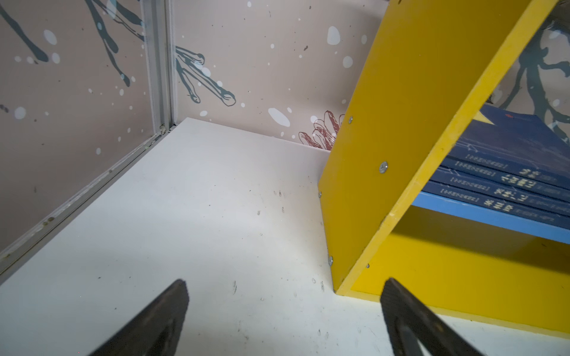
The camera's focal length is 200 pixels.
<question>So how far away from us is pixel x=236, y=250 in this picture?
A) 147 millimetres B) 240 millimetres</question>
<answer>B)</answer>
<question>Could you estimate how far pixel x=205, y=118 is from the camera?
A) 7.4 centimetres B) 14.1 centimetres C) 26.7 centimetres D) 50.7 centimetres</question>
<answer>D)</answer>
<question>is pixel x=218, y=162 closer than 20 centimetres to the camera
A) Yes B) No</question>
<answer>B)</answer>
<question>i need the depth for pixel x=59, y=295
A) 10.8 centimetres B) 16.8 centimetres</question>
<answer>B)</answer>
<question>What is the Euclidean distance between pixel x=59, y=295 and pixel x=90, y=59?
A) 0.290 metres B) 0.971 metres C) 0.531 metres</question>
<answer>A)</answer>
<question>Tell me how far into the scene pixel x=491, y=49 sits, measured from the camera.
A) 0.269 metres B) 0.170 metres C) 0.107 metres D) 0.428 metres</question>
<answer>C)</answer>
